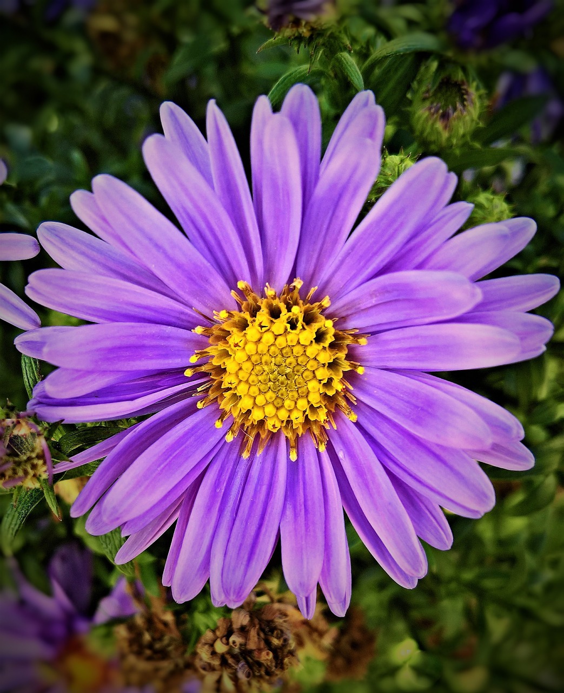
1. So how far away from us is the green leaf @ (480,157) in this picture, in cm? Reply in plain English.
Looks like 7.5 centimetres.
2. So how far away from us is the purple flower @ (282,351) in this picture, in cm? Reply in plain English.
Looks like 7.6 centimetres.
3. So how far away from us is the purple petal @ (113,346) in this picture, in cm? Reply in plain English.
Looks like 6.9 centimetres.
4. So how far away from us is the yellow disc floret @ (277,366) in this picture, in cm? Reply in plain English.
Looks like 7.6 centimetres.
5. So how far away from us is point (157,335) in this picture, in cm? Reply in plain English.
Looks like 7.3 centimetres.
